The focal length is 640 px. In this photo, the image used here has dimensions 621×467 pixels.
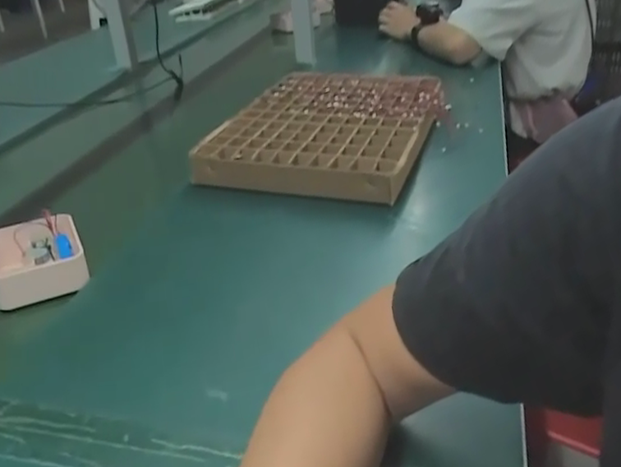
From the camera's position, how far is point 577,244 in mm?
304

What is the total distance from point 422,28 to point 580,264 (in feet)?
3.858

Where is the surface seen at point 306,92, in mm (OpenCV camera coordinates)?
(-6, -240, 1097)

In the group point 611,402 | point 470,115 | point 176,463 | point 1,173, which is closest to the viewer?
point 611,402

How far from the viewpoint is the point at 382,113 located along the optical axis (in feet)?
3.206

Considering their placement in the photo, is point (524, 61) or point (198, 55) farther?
point (198, 55)

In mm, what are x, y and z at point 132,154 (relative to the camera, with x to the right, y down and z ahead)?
(-311, -139, 1124)

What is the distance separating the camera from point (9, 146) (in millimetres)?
1174

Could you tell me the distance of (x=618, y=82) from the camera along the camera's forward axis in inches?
101.12

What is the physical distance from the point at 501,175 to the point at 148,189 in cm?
65.7

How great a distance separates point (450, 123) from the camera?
982 mm

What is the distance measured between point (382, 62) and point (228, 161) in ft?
2.640

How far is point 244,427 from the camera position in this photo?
493 millimetres

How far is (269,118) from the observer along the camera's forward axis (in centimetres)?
99.1

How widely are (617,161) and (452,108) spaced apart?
0.745 metres

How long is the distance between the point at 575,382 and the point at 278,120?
69.5 centimetres

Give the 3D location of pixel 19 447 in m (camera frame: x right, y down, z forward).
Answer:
(-0.218, 0.161, 0.482)

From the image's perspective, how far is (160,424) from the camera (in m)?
0.495

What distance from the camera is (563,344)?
344 mm

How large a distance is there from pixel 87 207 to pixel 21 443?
71.3cm

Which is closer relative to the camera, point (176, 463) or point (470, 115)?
point (176, 463)

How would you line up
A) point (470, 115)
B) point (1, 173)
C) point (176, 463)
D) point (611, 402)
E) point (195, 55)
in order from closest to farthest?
point (611, 402) → point (176, 463) → point (470, 115) → point (1, 173) → point (195, 55)
